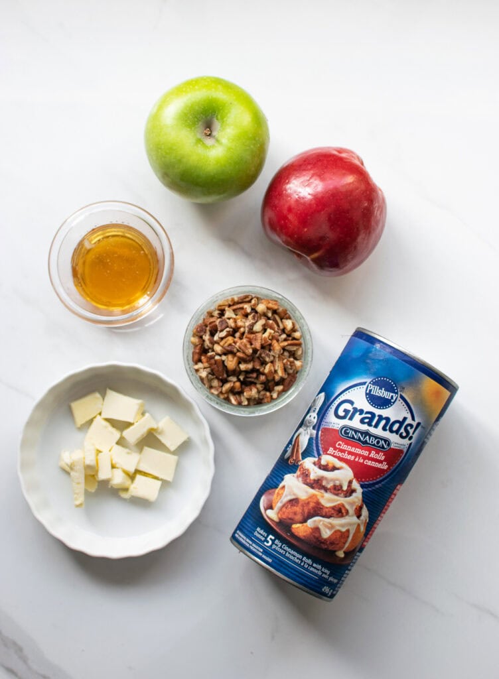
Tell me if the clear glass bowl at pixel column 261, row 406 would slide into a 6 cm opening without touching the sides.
nope
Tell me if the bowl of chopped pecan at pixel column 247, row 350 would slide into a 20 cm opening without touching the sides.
yep
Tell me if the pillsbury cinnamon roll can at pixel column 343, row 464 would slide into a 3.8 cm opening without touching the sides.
nope
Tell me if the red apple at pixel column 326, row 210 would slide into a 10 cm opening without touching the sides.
yep
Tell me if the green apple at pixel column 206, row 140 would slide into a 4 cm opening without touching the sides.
nope
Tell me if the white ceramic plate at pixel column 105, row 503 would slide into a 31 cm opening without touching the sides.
yep
